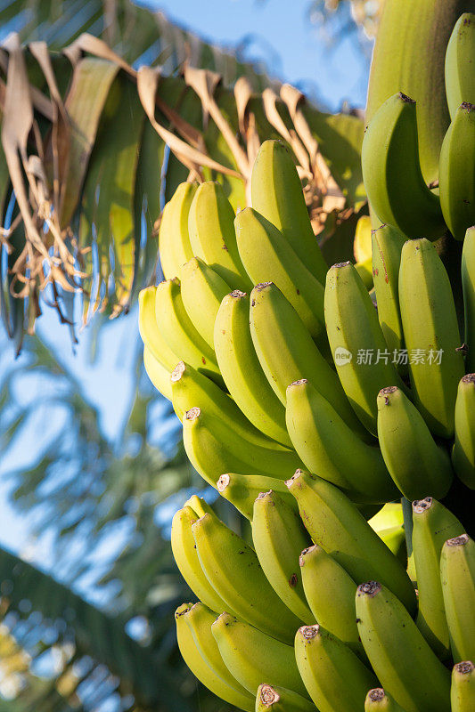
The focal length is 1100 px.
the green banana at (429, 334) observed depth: 71.2 centimeters
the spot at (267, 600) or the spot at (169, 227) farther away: the spot at (169, 227)
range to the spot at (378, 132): 77.6 centimeters
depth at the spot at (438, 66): 85.6 centimeters
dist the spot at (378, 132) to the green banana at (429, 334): 16.0 centimeters
